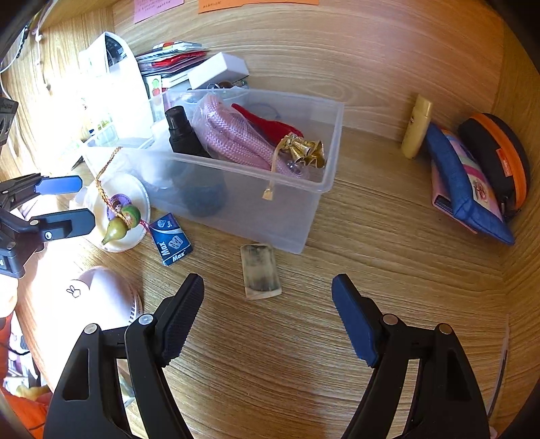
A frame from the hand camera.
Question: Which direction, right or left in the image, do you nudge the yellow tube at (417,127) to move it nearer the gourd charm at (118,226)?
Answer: left

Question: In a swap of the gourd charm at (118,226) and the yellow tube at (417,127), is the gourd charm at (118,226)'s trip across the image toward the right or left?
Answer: right

